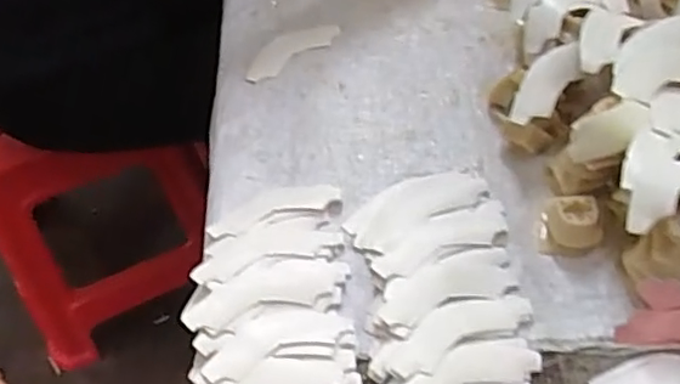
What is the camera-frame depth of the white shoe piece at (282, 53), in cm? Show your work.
Edges: (245, 79), (338, 26)
Actual size parallel to the image plane: about 11.2 cm
Size in pixels = sqrt((338 - 245)^2 + (79 - 26)^2) = 107 px
Focal length: about 710 px
Distance from the camera = focal length * actual size / size in pixels = 710 * 11.2 / 107 = 74.3 cm
